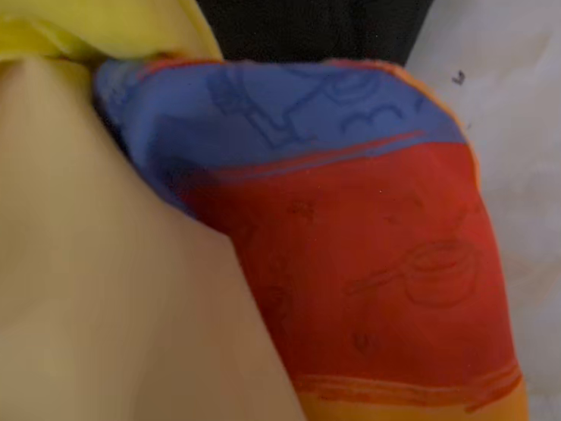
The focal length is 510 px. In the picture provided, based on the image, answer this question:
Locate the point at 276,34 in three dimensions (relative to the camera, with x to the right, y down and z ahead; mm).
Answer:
(-1, -57, 193)

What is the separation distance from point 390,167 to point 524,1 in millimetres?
106

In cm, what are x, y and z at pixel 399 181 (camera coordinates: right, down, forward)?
(2.6, -0.5, 11.1)

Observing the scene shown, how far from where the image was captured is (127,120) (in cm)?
12.0

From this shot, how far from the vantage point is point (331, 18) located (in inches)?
7.28

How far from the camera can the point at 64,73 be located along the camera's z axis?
13.4cm

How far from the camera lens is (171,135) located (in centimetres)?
11.7

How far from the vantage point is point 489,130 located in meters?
0.17

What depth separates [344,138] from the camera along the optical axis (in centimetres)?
11.1

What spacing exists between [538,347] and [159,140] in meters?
0.12

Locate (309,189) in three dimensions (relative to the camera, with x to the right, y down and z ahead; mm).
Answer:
(7, -4, 117)

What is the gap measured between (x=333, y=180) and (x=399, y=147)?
16mm

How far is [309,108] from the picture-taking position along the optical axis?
0.358 feet

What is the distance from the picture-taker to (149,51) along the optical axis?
126 millimetres

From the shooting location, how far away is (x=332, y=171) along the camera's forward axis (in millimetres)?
114
